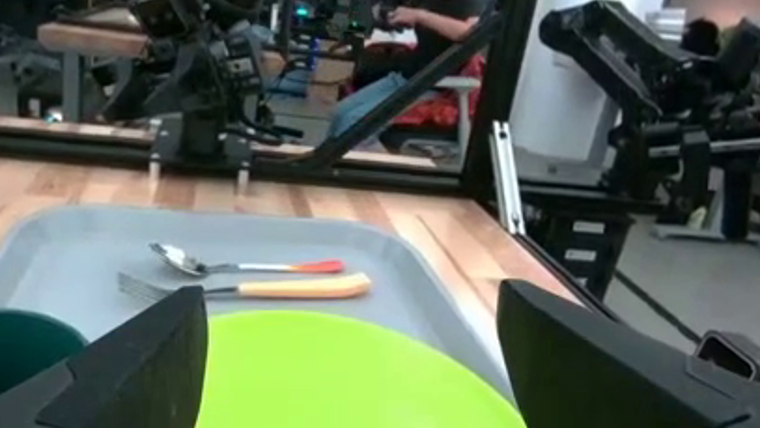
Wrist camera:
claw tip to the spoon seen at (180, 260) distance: 41 cm
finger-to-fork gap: 40 cm
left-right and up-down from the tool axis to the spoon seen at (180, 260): 11 cm to the left, 16 cm down
